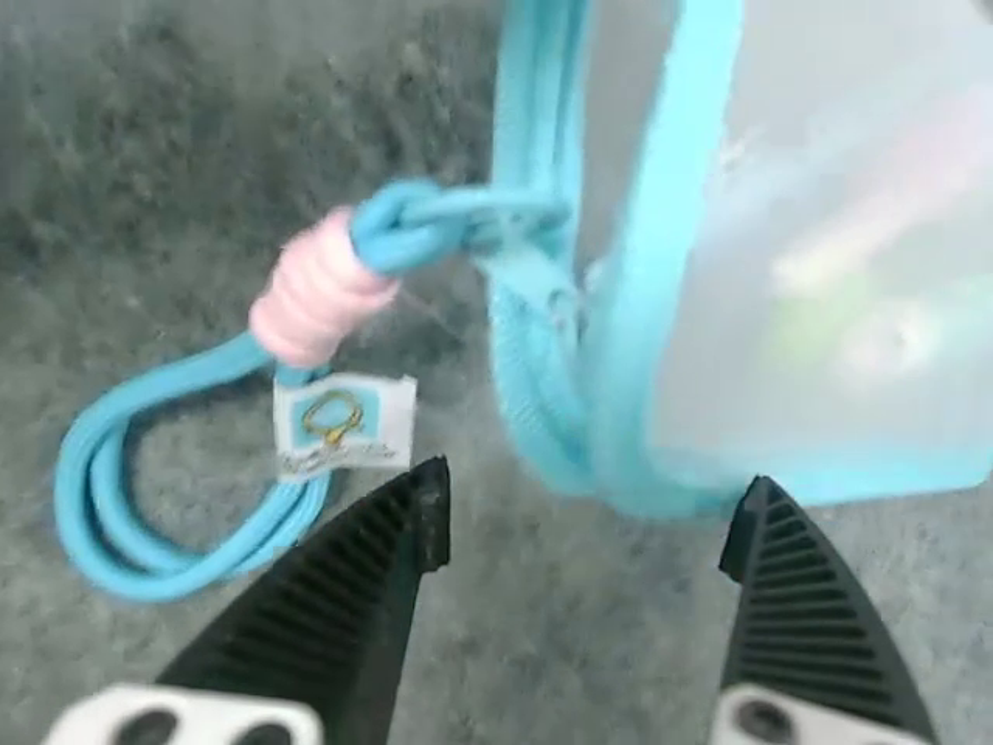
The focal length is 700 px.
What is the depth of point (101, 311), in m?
0.154
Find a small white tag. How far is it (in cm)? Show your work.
Position in the image: (346, 419)
Edges: (275, 431), (412, 421)
Span in the image = sqrt((412 - 275)**2 + (431 - 421)**2) = 137 px
Physical span ~ 3.3 cm
Distance from the camera = focal length * physical span / span in the image = 700 * 3.3 / 137 = 16.9 cm
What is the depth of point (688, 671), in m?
0.208
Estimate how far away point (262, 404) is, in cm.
16.6
